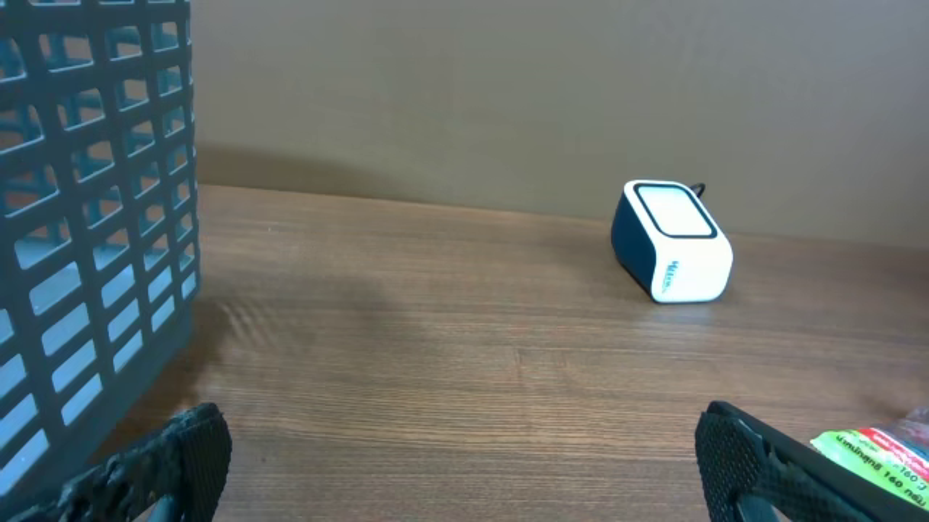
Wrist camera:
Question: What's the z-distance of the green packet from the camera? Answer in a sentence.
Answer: The depth is 307 mm.

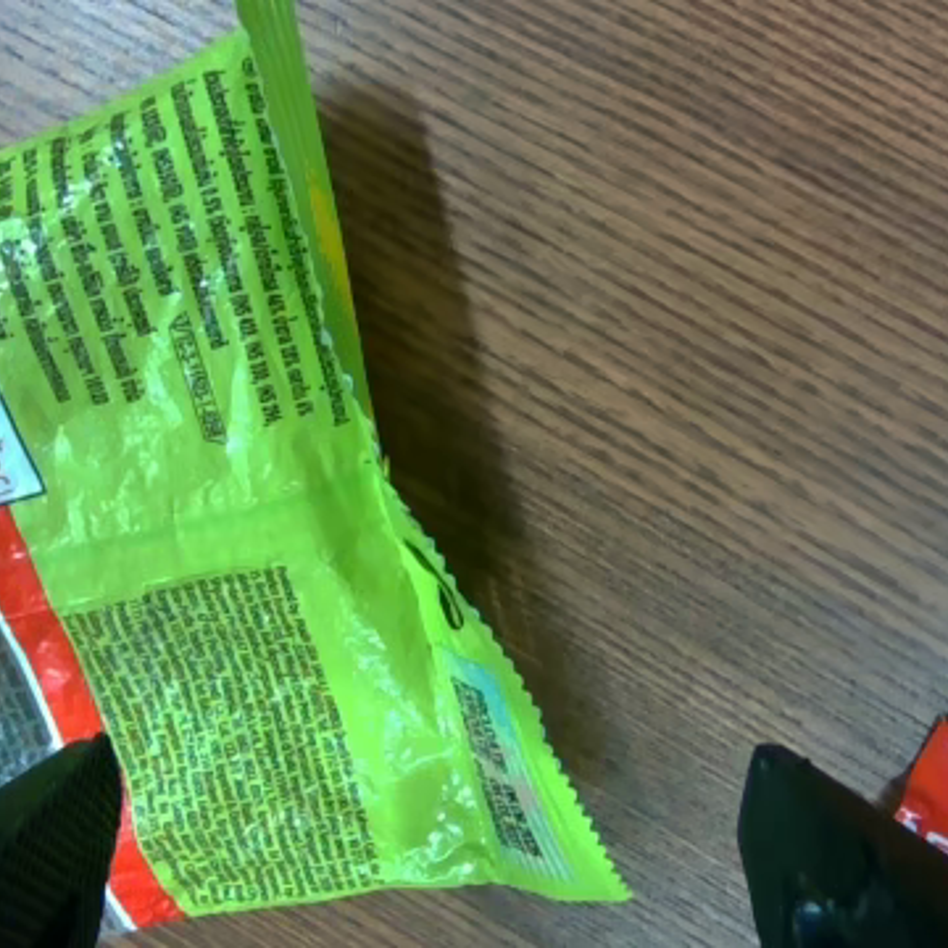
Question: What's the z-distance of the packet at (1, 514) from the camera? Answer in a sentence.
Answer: The depth is 125 mm.

